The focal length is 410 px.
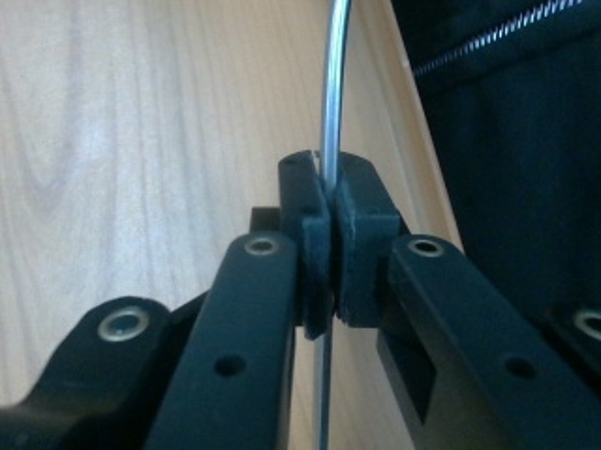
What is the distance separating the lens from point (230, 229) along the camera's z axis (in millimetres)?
149

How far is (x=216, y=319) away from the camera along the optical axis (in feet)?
0.19

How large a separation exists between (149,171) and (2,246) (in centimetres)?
5.9

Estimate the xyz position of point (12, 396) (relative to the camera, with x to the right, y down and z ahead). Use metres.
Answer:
(-0.099, 0.059, 0.136)

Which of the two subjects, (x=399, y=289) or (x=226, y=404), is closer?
(x=226, y=404)

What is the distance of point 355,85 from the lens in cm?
16.2

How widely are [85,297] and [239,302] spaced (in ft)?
0.34

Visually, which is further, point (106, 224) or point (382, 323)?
point (106, 224)

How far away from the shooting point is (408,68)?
15.5cm

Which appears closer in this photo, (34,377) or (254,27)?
(34,377)

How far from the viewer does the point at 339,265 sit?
84mm

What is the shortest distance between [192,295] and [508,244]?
129mm

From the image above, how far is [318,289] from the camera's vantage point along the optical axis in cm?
8.3

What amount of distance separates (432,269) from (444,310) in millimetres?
11

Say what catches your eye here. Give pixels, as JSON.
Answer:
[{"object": "thin fork handle", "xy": [333, 75]}]

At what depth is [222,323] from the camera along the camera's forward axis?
0.191ft

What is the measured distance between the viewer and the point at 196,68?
0.16m

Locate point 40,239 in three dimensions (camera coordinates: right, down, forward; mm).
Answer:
(-95, 5, 145)
